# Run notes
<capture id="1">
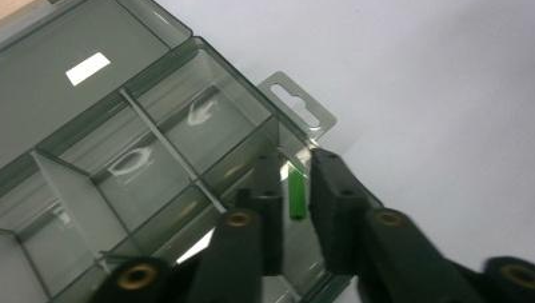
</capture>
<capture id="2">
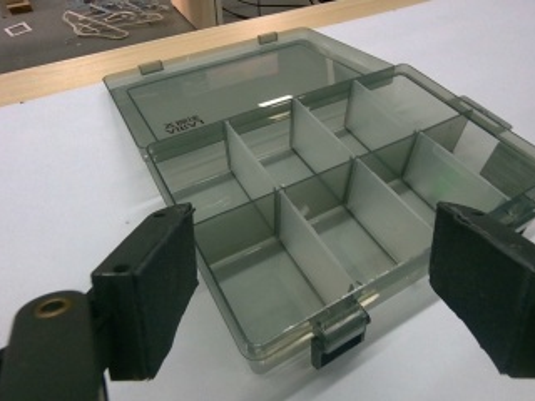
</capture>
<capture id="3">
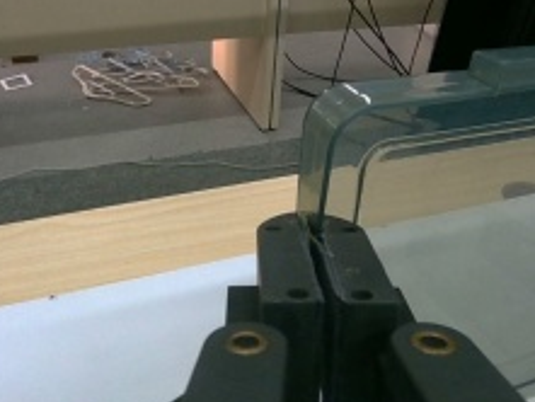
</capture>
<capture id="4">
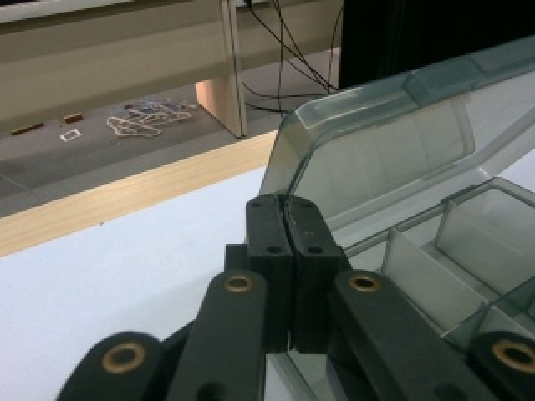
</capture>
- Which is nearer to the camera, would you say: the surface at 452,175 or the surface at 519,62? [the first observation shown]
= surface at 452,175
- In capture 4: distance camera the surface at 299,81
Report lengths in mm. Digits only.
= 2248
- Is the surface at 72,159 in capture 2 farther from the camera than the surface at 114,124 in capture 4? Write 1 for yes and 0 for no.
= 0
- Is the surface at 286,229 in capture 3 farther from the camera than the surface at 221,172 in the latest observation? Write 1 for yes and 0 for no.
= 0
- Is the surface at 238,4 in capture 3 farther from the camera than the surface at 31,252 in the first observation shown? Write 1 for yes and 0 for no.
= 1
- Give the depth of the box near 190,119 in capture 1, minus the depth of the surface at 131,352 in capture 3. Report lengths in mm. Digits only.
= -65
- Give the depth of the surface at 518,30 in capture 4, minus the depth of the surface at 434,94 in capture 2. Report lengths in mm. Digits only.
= 806
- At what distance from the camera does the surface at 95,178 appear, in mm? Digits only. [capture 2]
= 246
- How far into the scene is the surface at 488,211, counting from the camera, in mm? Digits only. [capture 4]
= 264
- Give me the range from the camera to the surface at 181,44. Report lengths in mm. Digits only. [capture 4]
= 1464
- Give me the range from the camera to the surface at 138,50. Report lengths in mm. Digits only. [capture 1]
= 202
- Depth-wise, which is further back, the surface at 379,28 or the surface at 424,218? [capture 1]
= surface at 379,28
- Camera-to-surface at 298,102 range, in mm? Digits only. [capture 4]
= 2066
